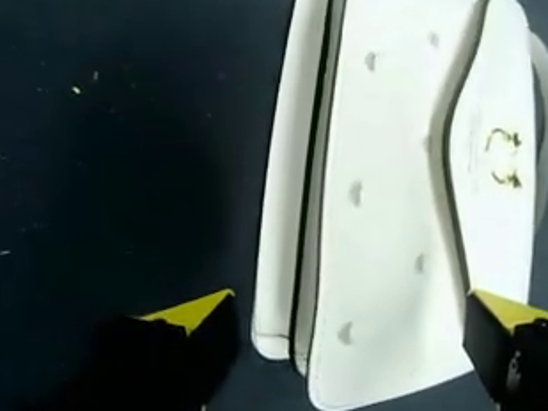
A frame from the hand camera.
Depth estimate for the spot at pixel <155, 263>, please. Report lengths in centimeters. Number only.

15.1

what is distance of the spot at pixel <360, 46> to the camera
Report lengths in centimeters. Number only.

12.1

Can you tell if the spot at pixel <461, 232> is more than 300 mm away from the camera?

No.

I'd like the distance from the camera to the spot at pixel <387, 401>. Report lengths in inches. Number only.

7.3

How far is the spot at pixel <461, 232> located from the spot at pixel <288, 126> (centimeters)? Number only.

8.9

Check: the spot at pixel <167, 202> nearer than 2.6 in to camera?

No.

